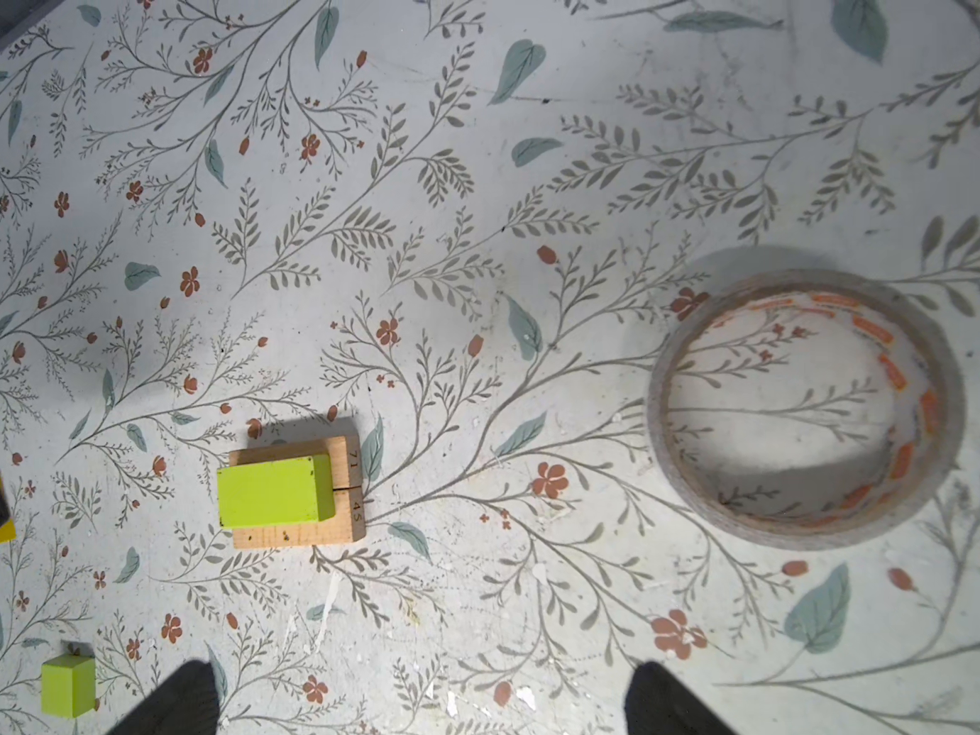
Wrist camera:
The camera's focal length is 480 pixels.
The distance from the gripper fingertips to the lime-green bar at pixel (274, 492) is what?
A: 15.8 cm
B: 8.9 cm
A

Lateral offset, tool tip to the lime-green cube at pixel (71, 672)?
A: left 22.1 cm
B: right 22.1 cm
A

How far ahead of the fingertips is the lime-green cube at pixel (71, 672), measured along the gripper's pointing direction?
A: 14.3 cm
B: 22.9 cm
C: 36.7 cm
D: 58.9 cm
A

